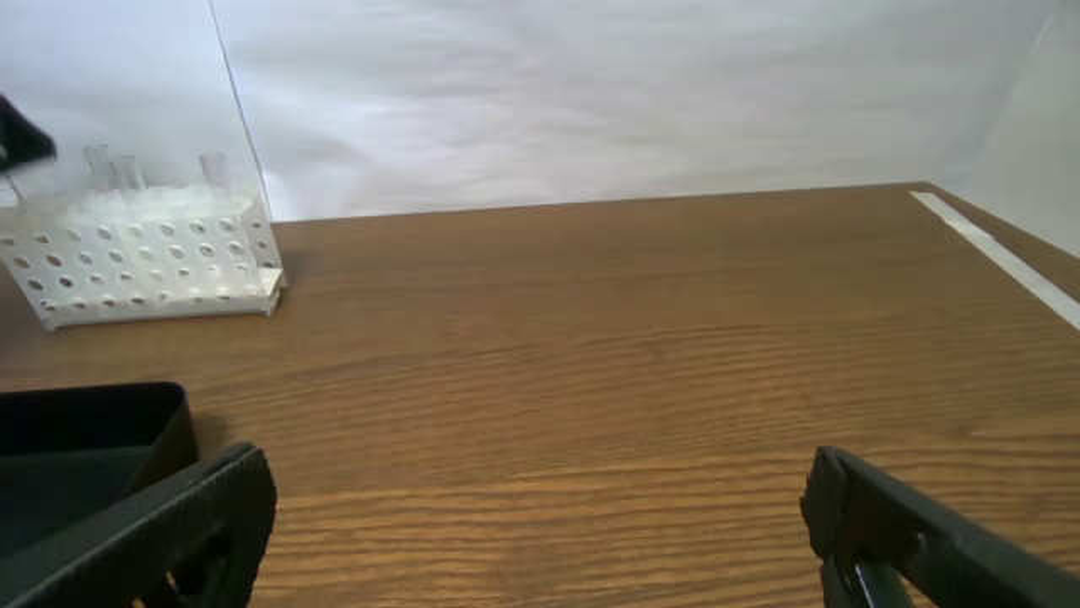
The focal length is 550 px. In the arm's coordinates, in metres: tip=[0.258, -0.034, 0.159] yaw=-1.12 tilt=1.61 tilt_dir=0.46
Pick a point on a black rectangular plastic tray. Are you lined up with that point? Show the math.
Black rectangular plastic tray: pixel (95, 439)
Spot straight below the gripper: below the picture
Offset right in the picture ≈ -0.281 m
Offset up in the picture ≈ 0.148 m
Picture right, in the arm's axes = (cos(yaw), sin(yaw)) = (cos(-1.12), sin(-1.12)) = (0.436, -0.900)
Picture up, in the arm's axes = (-sin(yaw), cos(yaw)) = (0.900, 0.436)
Move = offset right × picture right + offset up × picture up = -0.281 × (0.436, -0.900) + 0.148 × (0.900, 0.436) = (0.011, 0.317) m
Target = tip + move = (0.258, -0.034) + (0.011, 0.317) = (0.269, 0.283) m
Distance to move = √(0.011² + 0.317²) = 0.317 m
Lined up (within 0.02 m)? 0.317 ≥ 0.02, so no
